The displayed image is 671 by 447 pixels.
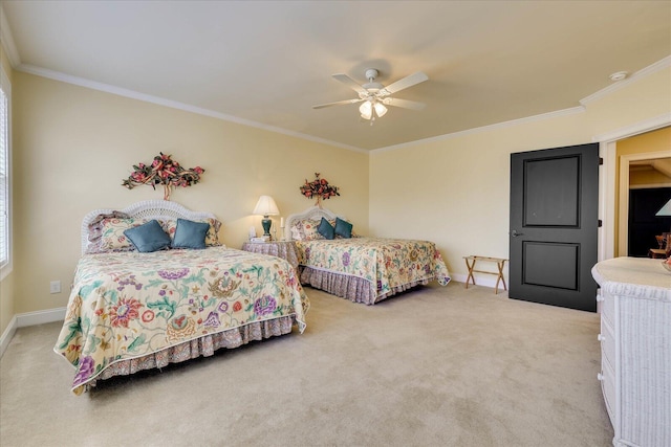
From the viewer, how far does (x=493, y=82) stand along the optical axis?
315cm

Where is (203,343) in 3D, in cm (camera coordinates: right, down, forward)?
(-99, 90, 224)

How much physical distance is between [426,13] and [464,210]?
349cm

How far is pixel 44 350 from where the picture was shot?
7.95 feet

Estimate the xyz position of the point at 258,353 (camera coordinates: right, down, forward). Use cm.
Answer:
(-62, 105, 241)

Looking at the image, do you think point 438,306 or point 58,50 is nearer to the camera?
point 58,50

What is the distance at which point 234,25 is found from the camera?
225 centimetres

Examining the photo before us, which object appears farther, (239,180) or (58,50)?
(239,180)

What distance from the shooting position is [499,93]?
3.45 meters

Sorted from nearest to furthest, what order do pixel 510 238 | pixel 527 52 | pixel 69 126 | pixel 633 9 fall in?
pixel 633 9 < pixel 527 52 < pixel 69 126 < pixel 510 238

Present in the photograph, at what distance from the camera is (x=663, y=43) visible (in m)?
2.44

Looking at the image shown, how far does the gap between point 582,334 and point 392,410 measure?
226 cm

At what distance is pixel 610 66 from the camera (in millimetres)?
2818

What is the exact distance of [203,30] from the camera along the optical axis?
2318 millimetres

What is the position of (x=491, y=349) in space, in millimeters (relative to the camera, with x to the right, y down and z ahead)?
(1291, 1043, 2475)

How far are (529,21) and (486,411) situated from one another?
2650 millimetres

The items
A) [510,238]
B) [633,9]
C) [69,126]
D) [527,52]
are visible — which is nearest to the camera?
[633,9]

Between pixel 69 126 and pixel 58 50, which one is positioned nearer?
pixel 58 50

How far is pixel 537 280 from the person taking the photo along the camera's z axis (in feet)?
12.7

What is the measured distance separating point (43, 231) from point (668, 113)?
610 centimetres

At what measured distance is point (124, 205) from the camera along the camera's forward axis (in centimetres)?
346

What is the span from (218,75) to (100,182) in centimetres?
180

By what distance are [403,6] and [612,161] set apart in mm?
3206
